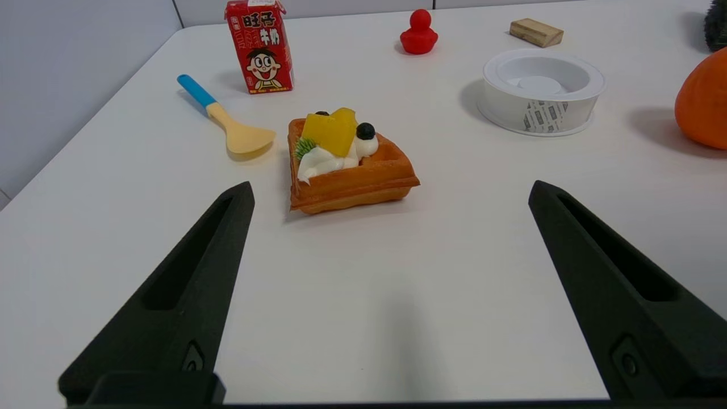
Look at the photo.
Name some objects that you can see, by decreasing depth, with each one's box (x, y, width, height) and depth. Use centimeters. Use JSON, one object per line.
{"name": "small wooden block", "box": [509, 18, 55, 30], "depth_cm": 44.5}
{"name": "red rubber toy", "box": [400, 9, 38, 46], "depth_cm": 43.7}
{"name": "red milk carton", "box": [225, 0, 69, 94], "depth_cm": 35.0}
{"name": "white round container", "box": [478, 49, 127, 87], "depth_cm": 33.2}
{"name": "blue and yellow spoon", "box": [177, 74, 98, 80], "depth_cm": 31.7}
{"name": "dark green object", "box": [356, 122, 19, 18], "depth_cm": 24.3}
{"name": "dark green object", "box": [294, 138, 23, 23], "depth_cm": 24.2}
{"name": "waffle with fruit", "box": [288, 119, 132, 95], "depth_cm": 23.8}

